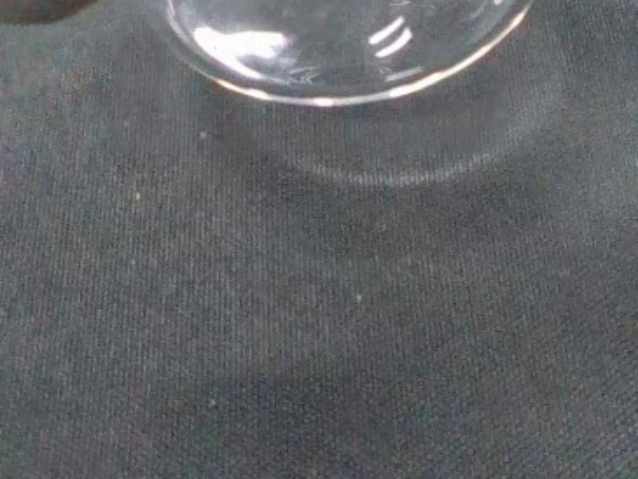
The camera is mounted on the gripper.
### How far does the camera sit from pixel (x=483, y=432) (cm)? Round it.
I'd estimate 14 cm.

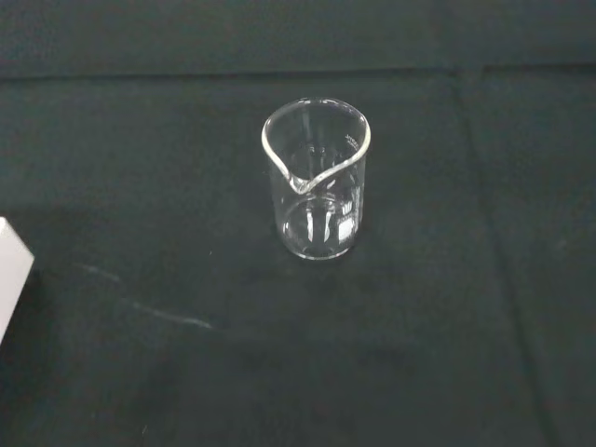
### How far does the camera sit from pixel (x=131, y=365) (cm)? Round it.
I'd estimate 37 cm.

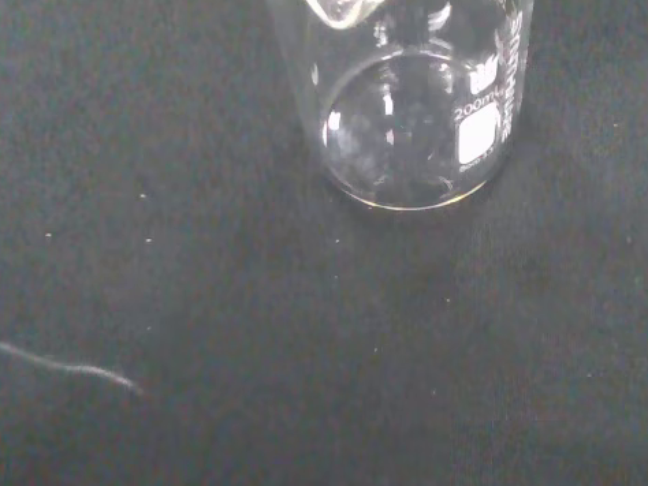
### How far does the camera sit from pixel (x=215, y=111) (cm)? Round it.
I'd estimate 27 cm.

